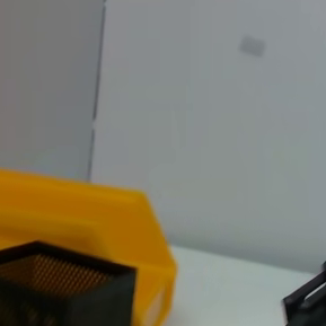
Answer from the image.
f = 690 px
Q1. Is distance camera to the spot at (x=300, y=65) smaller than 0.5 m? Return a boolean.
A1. False

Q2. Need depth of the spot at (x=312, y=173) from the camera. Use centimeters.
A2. Roughly 84.7 cm

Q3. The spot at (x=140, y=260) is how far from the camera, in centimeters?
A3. Roughly 56.0 cm

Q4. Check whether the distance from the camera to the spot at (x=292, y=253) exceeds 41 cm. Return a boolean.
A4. True

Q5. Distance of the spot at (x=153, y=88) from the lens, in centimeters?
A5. Roughly 89.2 cm

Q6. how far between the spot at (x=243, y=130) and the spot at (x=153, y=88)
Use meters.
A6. Roughly 0.127 m

